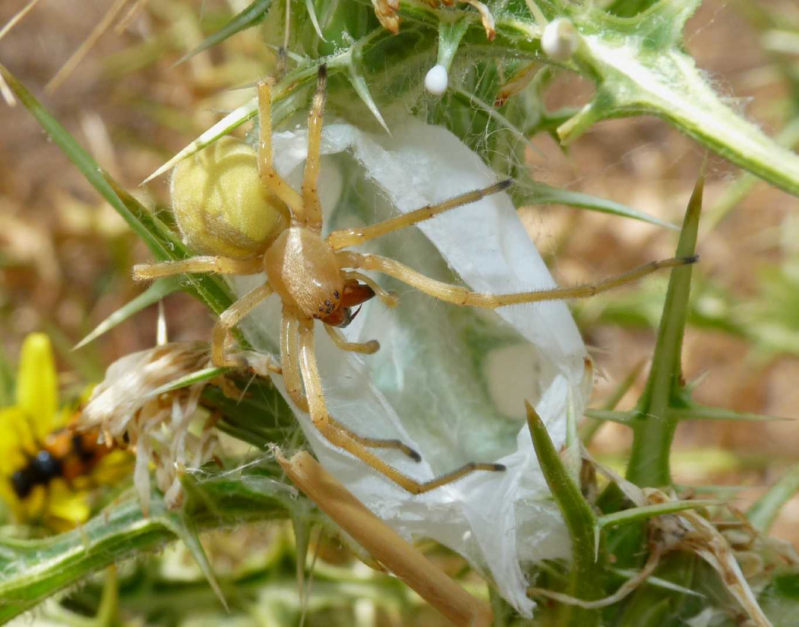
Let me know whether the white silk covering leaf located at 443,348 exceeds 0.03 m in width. No
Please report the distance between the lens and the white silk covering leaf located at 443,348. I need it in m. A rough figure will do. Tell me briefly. I'd estimate 0.07 m.
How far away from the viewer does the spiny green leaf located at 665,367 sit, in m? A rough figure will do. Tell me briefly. Maybe 0.06 m.
